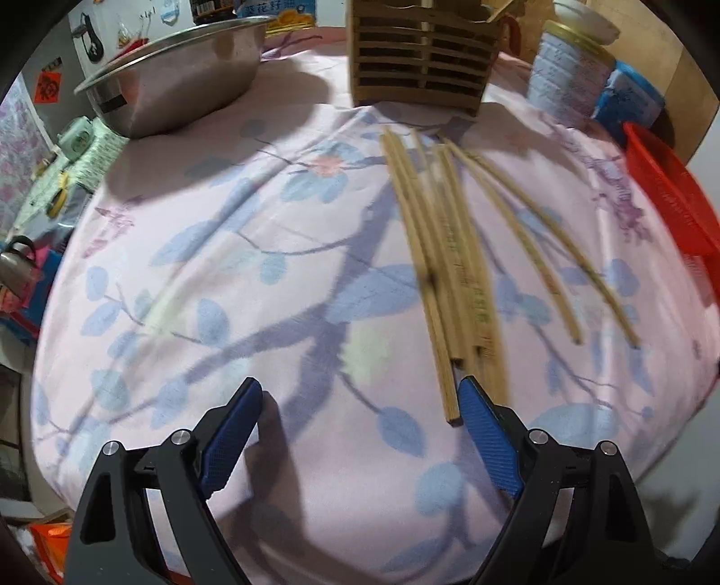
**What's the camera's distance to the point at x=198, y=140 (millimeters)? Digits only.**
203

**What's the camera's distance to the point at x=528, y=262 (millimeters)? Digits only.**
153

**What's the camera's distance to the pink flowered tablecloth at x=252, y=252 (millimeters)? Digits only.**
148

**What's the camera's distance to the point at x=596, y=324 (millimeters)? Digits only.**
136

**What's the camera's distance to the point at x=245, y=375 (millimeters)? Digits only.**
119

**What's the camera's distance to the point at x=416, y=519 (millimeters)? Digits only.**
88

